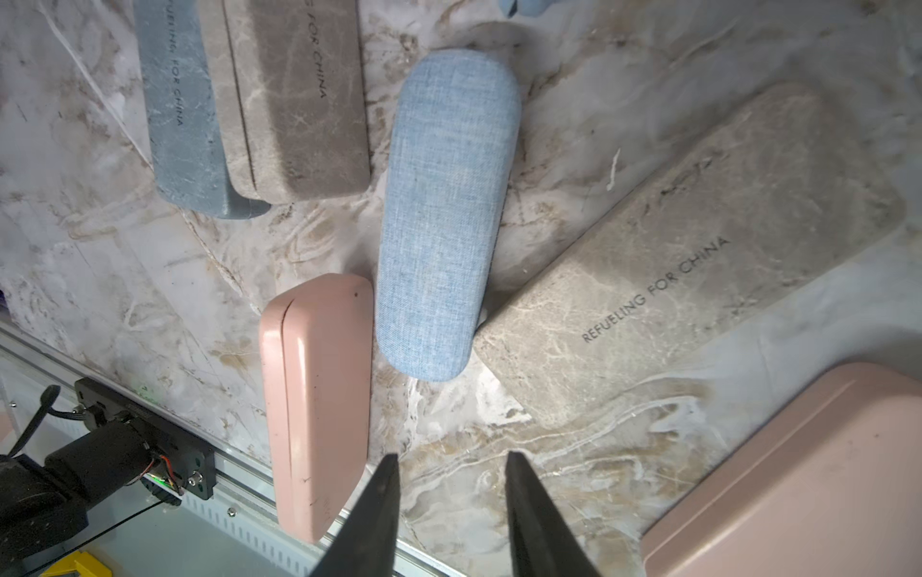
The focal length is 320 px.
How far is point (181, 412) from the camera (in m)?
0.336
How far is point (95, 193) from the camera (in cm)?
28.4
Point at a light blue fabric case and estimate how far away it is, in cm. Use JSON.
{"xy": [443, 214], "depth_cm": 15.2}
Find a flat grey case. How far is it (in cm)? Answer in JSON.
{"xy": [699, 249], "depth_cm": 13.0}
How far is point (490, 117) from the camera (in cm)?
13.9
